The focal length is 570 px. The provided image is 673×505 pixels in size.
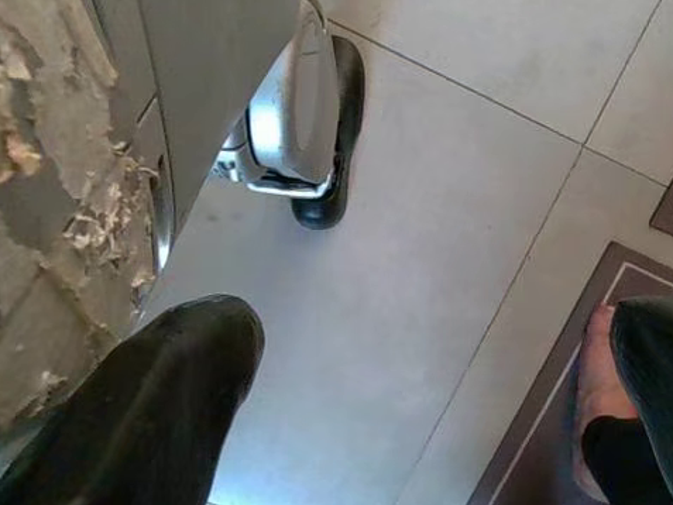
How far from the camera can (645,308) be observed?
90 millimetres

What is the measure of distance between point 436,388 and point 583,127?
1.123ft

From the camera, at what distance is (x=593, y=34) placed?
0.576m

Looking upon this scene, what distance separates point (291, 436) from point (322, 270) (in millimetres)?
214

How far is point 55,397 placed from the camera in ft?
0.274

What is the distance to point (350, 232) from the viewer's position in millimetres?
630

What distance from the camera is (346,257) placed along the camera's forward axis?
638 mm

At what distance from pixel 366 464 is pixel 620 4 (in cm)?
59.8

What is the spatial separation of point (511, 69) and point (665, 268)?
0.292 m

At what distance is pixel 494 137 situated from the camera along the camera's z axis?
0.603 metres

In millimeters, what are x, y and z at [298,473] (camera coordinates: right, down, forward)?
(-47, 274, 710)

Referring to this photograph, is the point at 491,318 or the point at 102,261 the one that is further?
the point at 491,318

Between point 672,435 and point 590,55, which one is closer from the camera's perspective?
point 672,435

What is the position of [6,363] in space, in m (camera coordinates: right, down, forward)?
(-0.042, 0.014, 0.076)

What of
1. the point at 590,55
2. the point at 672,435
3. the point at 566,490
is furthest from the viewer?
the point at 566,490

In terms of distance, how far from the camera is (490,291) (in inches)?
25.39

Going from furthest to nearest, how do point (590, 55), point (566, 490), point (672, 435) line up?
point (566, 490) → point (590, 55) → point (672, 435)

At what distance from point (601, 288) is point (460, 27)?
0.334 m

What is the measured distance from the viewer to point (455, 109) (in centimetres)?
59.6

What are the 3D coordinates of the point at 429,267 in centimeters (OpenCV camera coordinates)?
(10.6, 1.7, 63.9)

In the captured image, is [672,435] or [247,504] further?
[247,504]

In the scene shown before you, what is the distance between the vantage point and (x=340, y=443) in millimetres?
696

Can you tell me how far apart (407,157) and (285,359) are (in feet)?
0.885
